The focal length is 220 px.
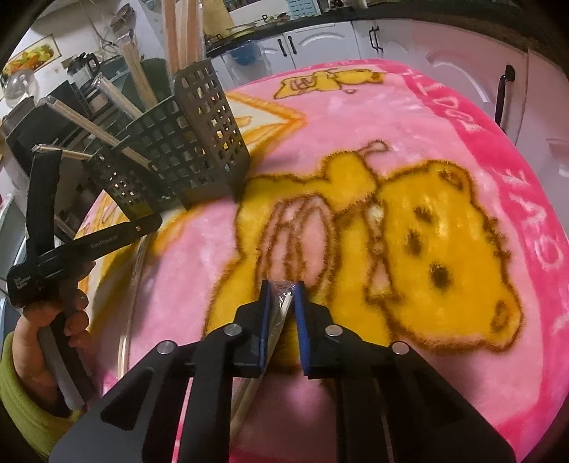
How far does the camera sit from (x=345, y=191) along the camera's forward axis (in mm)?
158

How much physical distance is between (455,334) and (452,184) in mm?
111

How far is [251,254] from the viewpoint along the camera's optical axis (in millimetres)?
151

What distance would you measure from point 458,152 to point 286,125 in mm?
201

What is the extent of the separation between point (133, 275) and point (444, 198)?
282mm

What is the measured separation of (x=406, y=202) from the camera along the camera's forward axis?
5.31 inches

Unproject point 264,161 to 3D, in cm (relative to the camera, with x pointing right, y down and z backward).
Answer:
(-1.8, -7.3, -21.4)

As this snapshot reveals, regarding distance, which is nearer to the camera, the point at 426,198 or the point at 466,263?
the point at 466,263

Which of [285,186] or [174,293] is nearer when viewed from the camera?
[174,293]

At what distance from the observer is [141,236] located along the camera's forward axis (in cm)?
18.1

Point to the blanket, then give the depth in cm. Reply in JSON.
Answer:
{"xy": [391, 125], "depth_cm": 19.2}

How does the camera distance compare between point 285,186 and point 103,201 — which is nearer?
point 285,186

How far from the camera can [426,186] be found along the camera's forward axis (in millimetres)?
135

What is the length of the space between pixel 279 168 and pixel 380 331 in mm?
159

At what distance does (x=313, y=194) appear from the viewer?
0.544 feet

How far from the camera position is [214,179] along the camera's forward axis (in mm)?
180

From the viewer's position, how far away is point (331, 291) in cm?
11.8

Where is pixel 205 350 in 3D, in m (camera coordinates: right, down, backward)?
(-0.027, 0.040, -0.065)
